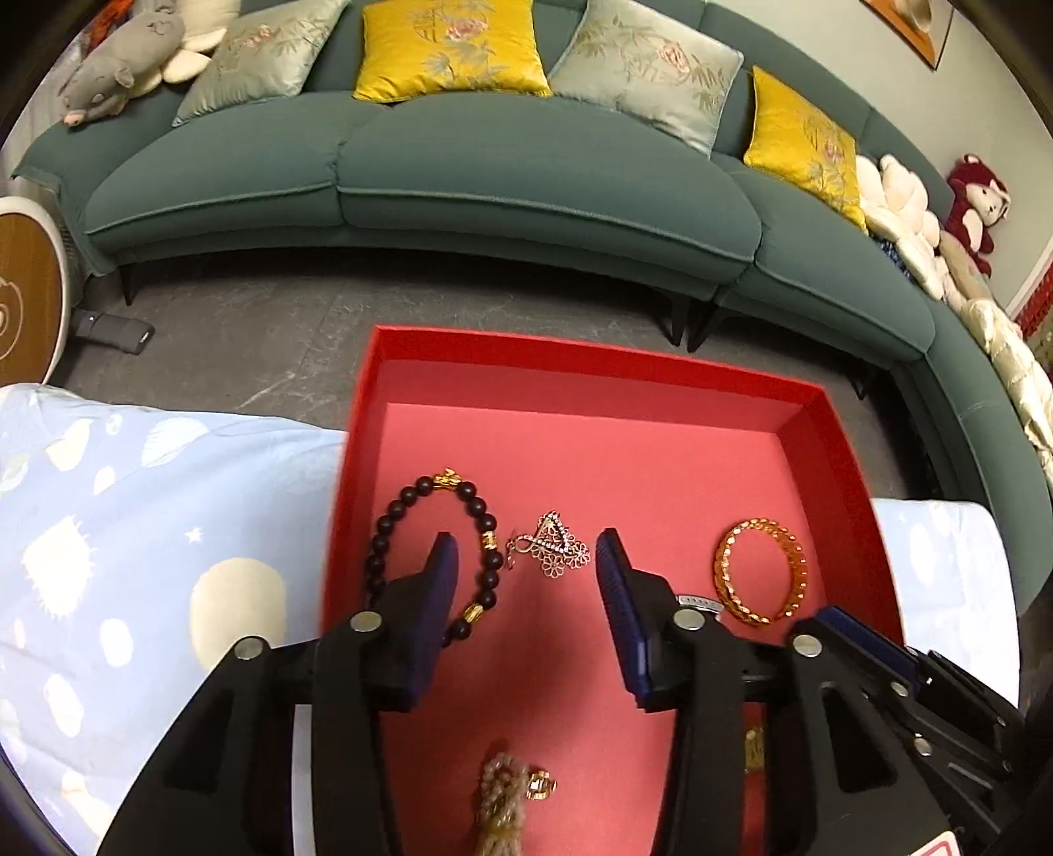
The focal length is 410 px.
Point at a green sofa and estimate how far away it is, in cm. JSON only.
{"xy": [421, 164], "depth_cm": 47.4}
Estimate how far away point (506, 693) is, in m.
0.131
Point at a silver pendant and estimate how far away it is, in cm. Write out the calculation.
Pixel: (552, 546)
Edge pixels: (530, 534), (561, 576)
Size in pixels = √((561 - 530)² + (576 - 534)²) = 52 px
True size ≈ 2.2 cm
Depth = focal length × true size / size in pixels = 410 × 2.2 / 52 = 17.3 cm
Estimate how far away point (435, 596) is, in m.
0.090
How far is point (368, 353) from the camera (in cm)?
14.0
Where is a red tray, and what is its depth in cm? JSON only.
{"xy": [592, 369], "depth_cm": 17.6}
